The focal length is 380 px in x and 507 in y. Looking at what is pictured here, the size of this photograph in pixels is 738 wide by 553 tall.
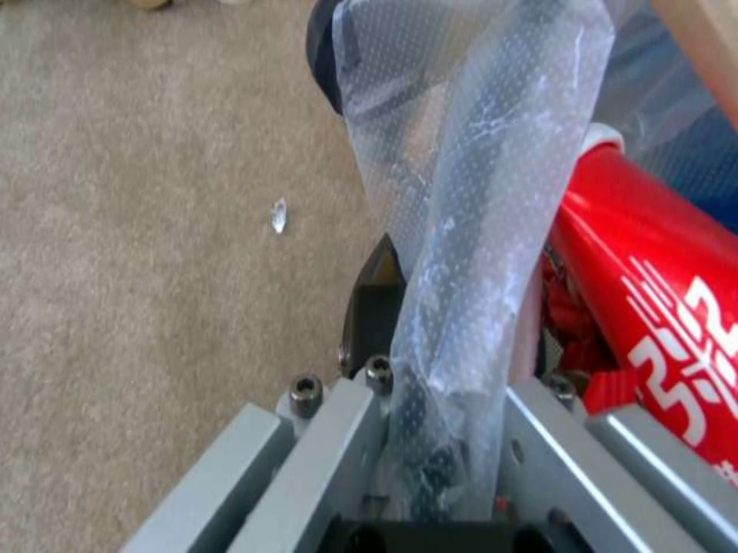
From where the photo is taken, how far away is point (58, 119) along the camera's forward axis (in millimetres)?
516

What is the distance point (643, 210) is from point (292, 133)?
49.6 cm

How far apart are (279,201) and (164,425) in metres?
0.236

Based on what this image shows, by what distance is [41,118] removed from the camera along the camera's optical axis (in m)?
0.515

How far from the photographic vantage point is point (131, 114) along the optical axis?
52.7 centimetres

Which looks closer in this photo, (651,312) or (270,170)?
(651,312)

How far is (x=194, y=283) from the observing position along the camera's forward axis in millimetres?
448

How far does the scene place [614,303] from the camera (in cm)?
9.6

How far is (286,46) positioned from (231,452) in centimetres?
61.1

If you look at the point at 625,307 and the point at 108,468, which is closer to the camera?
the point at 625,307

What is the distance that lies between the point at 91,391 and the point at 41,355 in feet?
0.228

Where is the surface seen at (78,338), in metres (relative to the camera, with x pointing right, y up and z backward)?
(-0.327, -0.050, -0.418)

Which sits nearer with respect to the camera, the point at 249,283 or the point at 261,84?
the point at 249,283

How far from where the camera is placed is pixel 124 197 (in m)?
0.482

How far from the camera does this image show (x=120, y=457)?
1.250 feet

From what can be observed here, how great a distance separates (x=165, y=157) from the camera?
506 millimetres

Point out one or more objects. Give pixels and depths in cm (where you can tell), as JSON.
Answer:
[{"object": "crinkly clear liner", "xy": [461, 253]}, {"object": "glossy red wrapper", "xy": [661, 261], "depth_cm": 9.0}]

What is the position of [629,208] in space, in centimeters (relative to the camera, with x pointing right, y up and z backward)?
(6.8, 1.4, -9.7)
